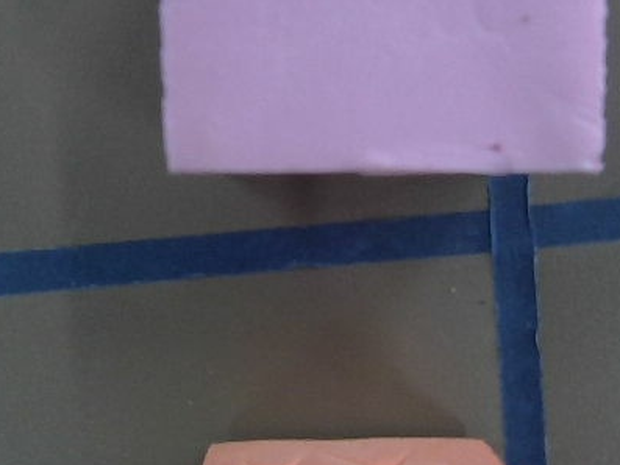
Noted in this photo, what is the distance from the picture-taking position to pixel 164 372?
165 mm

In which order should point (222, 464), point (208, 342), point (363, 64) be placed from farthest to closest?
point (208, 342), point (222, 464), point (363, 64)

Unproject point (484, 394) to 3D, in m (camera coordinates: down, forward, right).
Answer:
(0.037, 0.168, 0.040)

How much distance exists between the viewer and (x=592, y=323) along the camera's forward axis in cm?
16.7

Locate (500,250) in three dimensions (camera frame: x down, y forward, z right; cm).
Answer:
(0.4, 16.5, 4.3)

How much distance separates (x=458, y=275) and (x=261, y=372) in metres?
0.05

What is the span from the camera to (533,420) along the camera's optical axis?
0.17 metres

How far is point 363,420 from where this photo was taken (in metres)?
0.17

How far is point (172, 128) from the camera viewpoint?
0.336ft

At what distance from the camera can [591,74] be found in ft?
0.34

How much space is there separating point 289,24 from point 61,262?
8.8 centimetres

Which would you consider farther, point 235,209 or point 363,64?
point 235,209

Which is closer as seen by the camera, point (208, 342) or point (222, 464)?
point (222, 464)

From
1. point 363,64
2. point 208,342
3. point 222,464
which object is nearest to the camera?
point 363,64

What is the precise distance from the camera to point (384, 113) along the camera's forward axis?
0.10 metres

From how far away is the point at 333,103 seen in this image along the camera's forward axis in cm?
10.2

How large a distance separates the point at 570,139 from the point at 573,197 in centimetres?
6.5

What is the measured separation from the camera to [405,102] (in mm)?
102

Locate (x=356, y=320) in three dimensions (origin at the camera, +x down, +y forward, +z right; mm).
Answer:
(20, 165, 11)

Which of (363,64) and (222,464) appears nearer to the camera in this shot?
(363,64)

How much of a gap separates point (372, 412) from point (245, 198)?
0.06m

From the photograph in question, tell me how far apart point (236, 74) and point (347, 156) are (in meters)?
0.02
